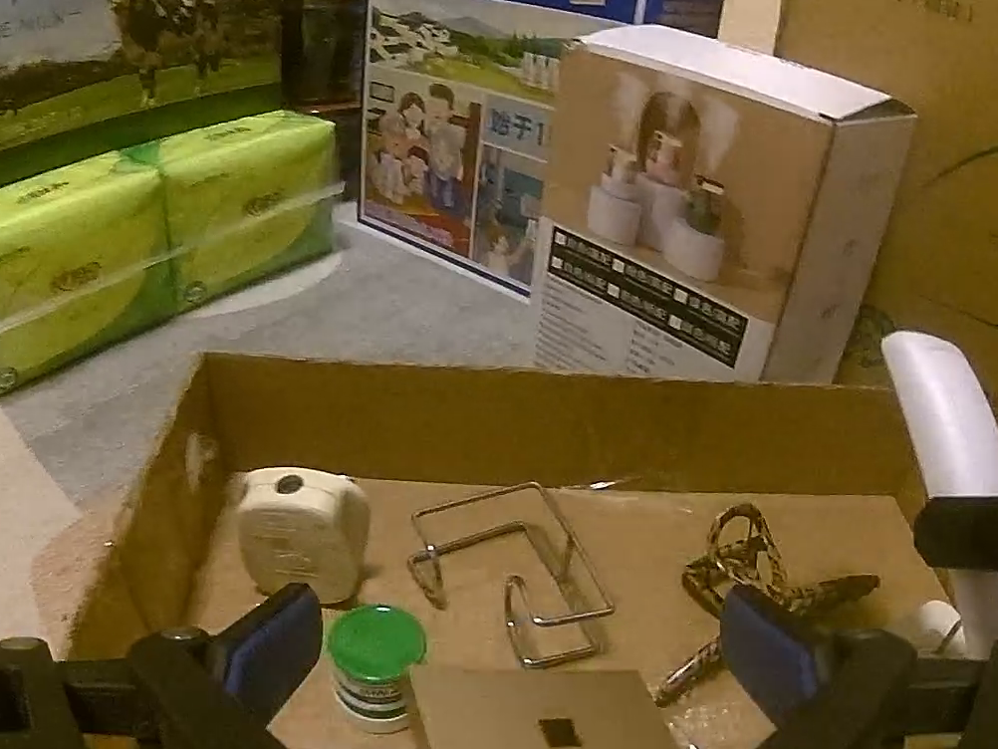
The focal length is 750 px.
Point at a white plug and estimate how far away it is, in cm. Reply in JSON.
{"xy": [299, 529], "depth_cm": 23.6}
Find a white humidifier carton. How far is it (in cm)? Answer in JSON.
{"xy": [731, 201], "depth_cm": 27.7}
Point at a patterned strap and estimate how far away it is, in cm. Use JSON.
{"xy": [741, 559], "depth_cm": 28.0}
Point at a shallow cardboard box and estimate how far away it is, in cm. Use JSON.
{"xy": [544, 401], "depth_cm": 29.8}
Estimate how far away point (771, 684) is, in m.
0.11
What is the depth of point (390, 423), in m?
0.30
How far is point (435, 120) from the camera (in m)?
0.46
